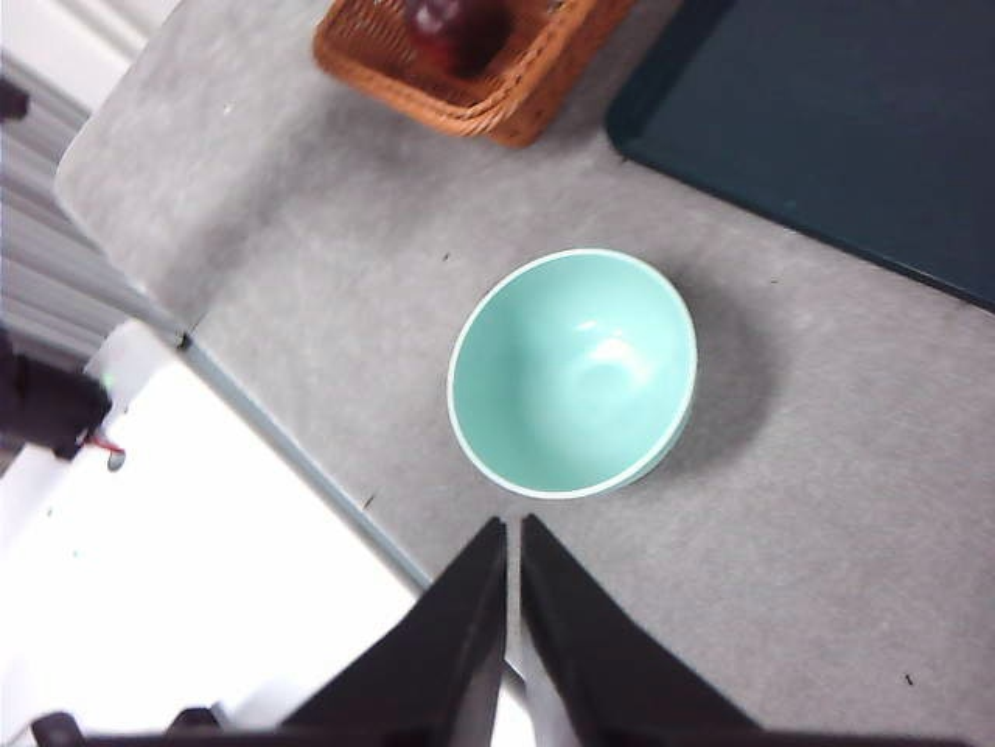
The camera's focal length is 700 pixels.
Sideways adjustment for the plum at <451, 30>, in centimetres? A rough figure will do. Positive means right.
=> -4
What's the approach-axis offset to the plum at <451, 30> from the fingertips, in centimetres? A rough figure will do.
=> 38
